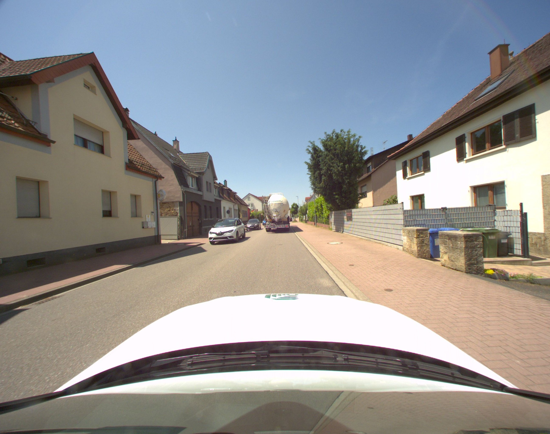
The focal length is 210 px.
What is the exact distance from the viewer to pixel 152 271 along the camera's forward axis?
646 cm

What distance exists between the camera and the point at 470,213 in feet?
27.2

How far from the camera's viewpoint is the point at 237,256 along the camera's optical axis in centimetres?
808

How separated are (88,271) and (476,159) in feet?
55.0

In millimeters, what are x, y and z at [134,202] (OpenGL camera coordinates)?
(-8737, 785, -12435)

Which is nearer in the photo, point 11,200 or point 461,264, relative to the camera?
point 461,264

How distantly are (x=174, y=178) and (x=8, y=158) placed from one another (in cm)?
1171

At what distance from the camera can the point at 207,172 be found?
24.0 metres

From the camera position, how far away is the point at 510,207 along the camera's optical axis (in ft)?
28.4

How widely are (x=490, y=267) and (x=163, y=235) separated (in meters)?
20.0

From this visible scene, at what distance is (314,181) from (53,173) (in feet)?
47.0

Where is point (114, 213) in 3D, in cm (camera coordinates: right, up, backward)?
(-855, 10, -1069)

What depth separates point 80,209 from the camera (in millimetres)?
8717

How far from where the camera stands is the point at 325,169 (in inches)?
575

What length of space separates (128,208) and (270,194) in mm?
11539

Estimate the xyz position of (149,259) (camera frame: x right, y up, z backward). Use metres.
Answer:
(-5.31, -1.76, -8.43)

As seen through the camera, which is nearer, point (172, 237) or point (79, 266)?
point (79, 266)

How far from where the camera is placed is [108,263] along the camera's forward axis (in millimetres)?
7834

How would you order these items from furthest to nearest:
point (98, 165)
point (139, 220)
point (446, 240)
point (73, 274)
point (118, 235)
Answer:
point (139, 220), point (118, 235), point (98, 165), point (73, 274), point (446, 240)

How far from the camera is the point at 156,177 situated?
1388 cm

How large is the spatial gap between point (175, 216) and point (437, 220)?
18108 mm

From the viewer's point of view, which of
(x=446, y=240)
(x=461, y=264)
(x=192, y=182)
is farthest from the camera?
(x=192, y=182)

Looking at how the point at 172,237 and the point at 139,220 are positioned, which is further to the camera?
the point at 172,237
